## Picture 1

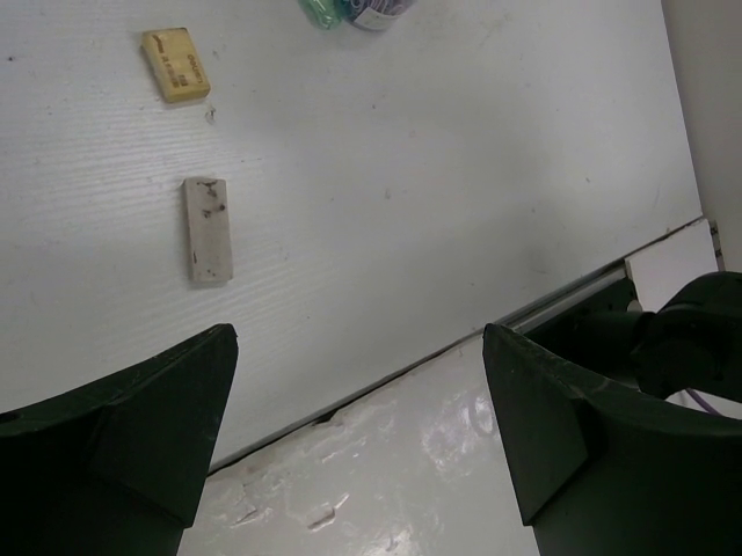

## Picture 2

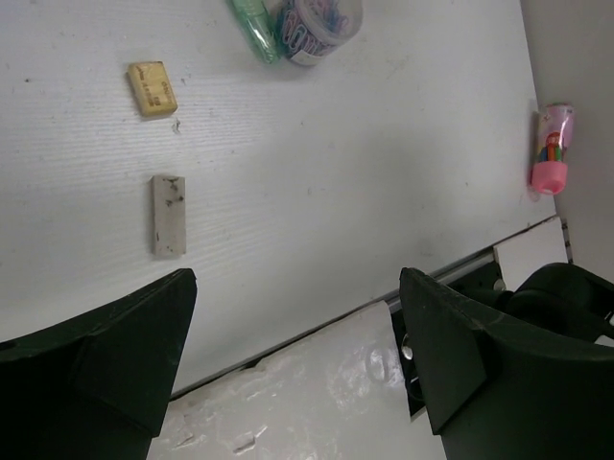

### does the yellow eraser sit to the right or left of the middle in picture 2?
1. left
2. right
1

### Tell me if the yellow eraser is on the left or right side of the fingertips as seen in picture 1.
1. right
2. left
2

